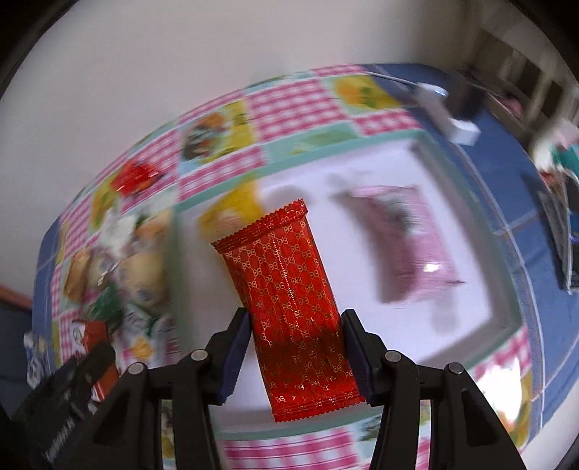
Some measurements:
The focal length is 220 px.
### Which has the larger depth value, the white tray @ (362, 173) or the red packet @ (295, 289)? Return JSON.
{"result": "white tray"}

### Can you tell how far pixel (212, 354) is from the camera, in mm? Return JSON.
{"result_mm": 79}

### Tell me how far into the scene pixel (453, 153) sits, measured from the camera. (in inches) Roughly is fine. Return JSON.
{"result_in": 8}

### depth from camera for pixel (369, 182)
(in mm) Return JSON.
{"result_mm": 210}

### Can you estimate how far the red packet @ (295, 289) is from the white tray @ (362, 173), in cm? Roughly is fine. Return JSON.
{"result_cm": 16}

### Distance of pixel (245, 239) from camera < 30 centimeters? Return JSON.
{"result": true}

